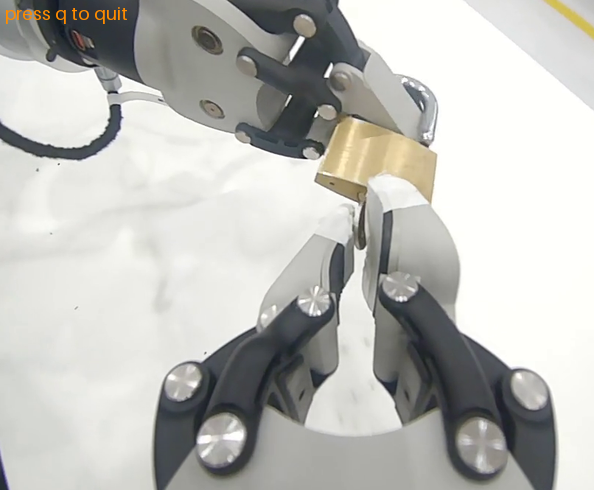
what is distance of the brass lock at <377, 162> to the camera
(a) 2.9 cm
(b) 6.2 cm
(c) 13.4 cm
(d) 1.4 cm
c
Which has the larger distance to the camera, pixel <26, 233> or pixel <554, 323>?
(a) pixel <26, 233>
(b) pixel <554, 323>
a
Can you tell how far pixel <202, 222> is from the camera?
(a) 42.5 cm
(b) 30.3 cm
b
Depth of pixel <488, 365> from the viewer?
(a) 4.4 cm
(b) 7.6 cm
b
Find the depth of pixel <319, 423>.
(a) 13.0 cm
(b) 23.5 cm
b
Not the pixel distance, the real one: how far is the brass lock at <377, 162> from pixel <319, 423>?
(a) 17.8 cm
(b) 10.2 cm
a
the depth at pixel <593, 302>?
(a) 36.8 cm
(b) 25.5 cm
b
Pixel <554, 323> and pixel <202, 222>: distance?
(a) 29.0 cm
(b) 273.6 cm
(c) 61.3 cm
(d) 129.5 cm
a
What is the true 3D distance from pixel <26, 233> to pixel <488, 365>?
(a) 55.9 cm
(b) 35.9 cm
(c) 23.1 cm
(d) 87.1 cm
b
